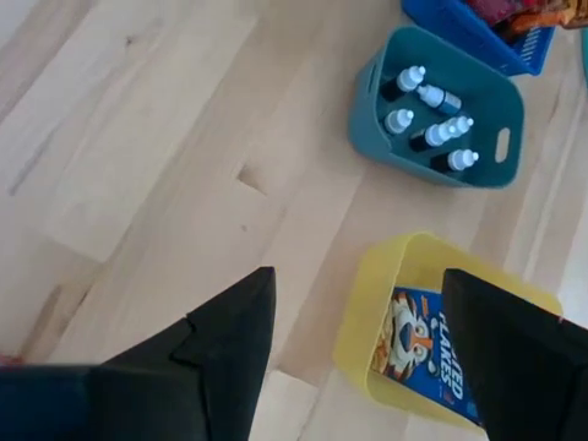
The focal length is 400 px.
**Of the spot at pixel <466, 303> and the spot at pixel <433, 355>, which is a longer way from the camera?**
The spot at pixel <433, 355>.

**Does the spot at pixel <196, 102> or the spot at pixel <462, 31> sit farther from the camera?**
The spot at pixel <462, 31>.

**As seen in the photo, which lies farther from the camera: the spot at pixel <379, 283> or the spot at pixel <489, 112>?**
The spot at pixel <489, 112>.

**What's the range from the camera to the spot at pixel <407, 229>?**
About 363 mm.

